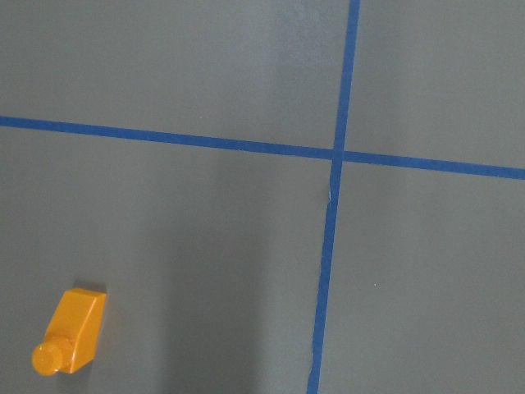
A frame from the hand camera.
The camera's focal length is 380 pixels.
Prompt: How broad is the orange block?
Options: 0.080 meters | 0.048 meters
Response: 0.048 meters

